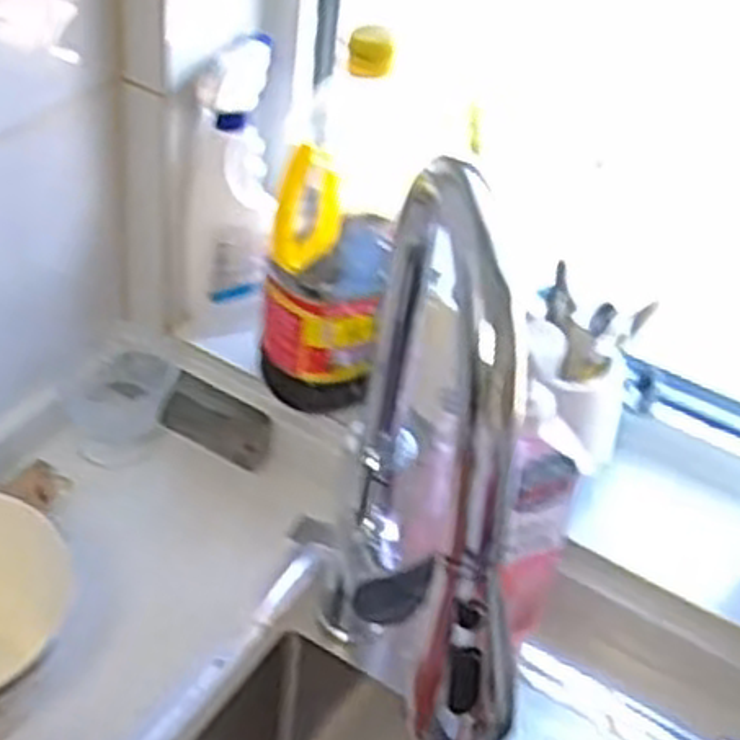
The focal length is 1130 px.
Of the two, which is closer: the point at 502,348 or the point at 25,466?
the point at 502,348

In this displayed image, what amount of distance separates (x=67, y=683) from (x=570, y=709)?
349mm

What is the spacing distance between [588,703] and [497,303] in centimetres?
45.3

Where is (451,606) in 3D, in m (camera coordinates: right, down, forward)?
(0.035, 0.103, 0.500)

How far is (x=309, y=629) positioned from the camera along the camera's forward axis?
85.5 centimetres

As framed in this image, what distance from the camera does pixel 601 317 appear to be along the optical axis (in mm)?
848

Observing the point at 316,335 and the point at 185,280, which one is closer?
the point at 316,335

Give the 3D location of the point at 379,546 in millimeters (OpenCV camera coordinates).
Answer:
(6, 115, 745)

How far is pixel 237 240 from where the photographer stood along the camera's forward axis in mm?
925

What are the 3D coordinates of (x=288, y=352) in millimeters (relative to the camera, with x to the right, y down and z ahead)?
(-65, -14, 889)

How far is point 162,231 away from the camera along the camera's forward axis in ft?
3.007

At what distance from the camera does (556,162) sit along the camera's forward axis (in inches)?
34.21

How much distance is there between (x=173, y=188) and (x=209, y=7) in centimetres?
14.6

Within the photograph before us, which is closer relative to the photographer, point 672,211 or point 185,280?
point 672,211

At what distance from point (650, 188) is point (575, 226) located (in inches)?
2.49

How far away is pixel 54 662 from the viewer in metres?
0.792

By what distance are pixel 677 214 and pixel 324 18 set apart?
319mm

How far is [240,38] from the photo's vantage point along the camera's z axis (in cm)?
87.2

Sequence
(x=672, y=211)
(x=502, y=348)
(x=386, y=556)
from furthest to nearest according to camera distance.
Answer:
(x=672, y=211) > (x=386, y=556) > (x=502, y=348)

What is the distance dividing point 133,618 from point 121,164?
1.156 feet

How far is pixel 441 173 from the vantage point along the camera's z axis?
1.734 ft

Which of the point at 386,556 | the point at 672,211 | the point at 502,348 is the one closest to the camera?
the point at 502,348

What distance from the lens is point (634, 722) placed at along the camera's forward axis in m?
0.815
